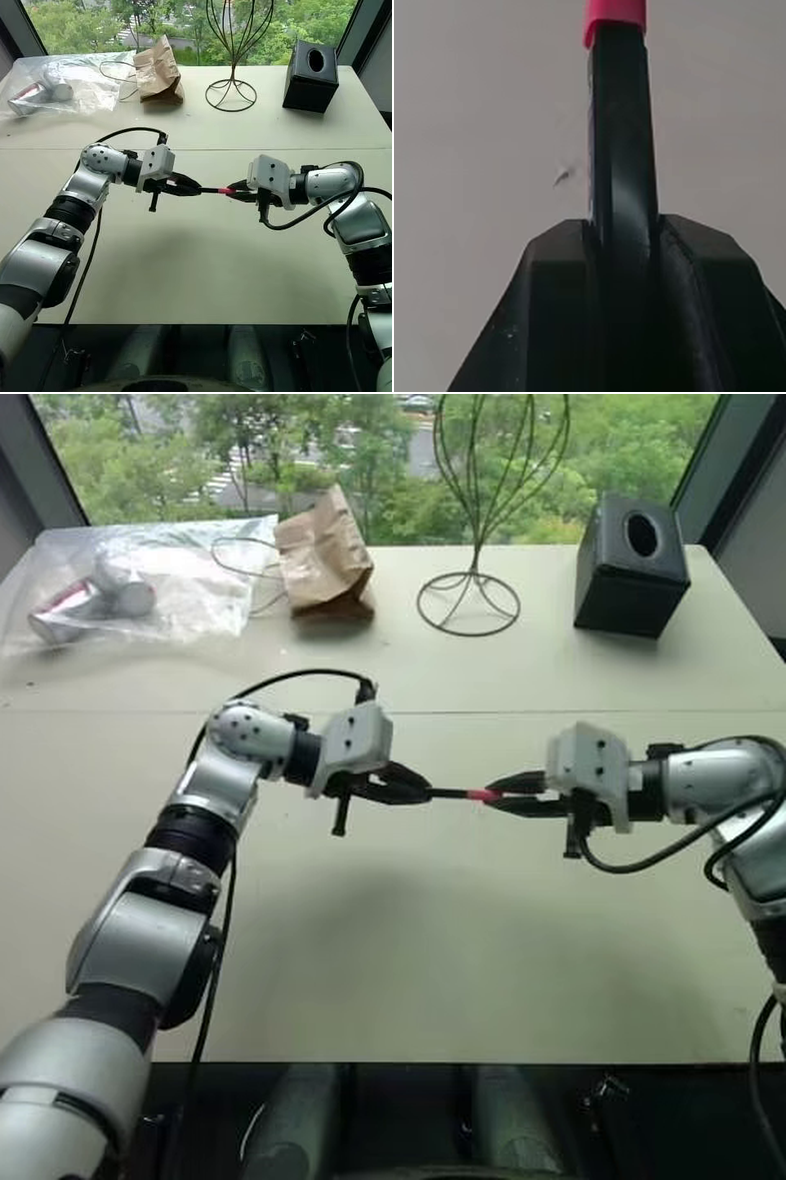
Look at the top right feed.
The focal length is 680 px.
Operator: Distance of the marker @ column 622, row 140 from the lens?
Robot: The depth of the marker @ column 622, row 140 is 9.5 centimetres.
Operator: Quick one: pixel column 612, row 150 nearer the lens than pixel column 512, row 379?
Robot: Nope.
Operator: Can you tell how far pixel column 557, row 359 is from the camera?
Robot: Pixel column 557, row 359 sits 6.3 centimetres from the camera.
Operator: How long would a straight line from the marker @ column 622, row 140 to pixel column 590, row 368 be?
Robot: A string stretched from the marker @ column 622, row 140 to pixel column 590, row 368 would measure 4.0 centimetres.
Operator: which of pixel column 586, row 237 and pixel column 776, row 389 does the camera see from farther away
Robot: Given pixel column 586, row 237 and pixel column 776, row 389, the farther one from the lens is pixel column 586, row 237.
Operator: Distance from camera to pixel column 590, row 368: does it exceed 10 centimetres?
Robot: Nope.
